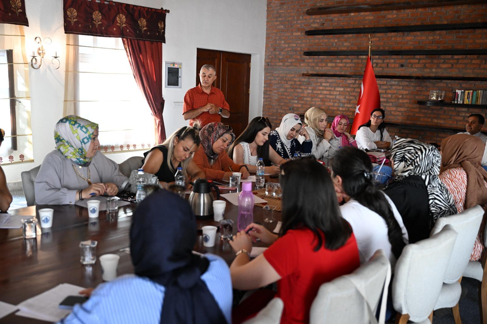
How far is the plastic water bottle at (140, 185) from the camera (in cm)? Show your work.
Endpoints: (139, 168), (139, 202)
Actual size ≈ 23.0 cm
Apparent size = 202 − 168 = 34 px
Focal length ≈ 440 px
Distance from the camera = focal length × actual size ÷ apparent size = 440 × 23.0 ÷ 34 = 297.6 cm
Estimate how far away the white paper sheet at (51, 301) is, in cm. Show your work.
Endpoints: (20, 316), (82, 287)
Actual size ≈ 23.7 cm
Apparent size = √((82 − 20)² + (316 − 287)²) = 68 px
Distance from the camera = focal length × actual size ÷ apparent size = 440 × 23.7 ÷ 68 = 153.4 cm
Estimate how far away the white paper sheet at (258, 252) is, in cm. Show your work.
Endpoints: (251, 248), (267, 248)
Actual size ≈ 7.4 cm
Apparent size = 267 − 251 = 16 px
Distance from the camera = focal length × actual size ÷ apparent size = 440 × 7.4 ÷ 16 = 203.5 cm
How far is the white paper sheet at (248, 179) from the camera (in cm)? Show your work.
Endpoints: (241, 179), (255, 179)
Actual size ≈ 13.0 cm
Apparent size = 255 − 241 = 14 px
Distance from the camera = focal length × actual size ÷ apparent size = 440 × 13.0 ÷ 14 = 408.6 cm
